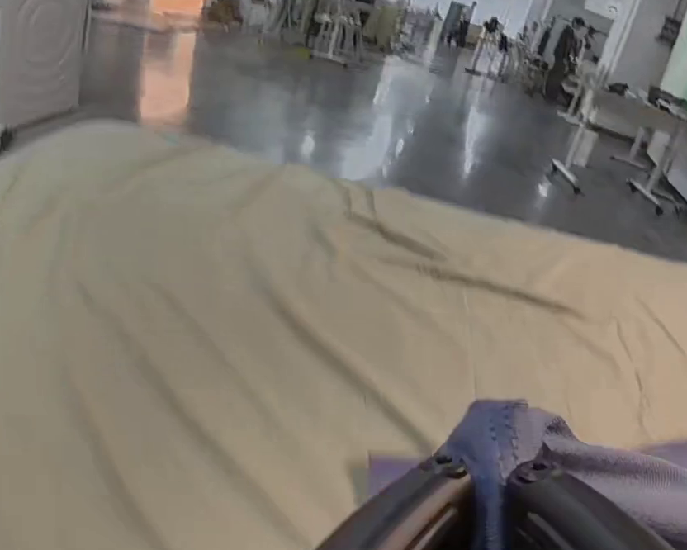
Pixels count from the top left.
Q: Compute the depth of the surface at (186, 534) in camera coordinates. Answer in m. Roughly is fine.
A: 0.31 m.
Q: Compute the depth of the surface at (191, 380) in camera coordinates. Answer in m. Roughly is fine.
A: 0.44 m.
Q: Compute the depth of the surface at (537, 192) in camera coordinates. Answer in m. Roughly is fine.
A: 2.70 m.
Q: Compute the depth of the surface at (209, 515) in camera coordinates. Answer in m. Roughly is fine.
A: 0.33 m.
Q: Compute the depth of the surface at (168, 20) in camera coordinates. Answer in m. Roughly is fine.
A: 5.57 m.
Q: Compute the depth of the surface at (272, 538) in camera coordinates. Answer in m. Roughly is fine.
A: 0.32 m.
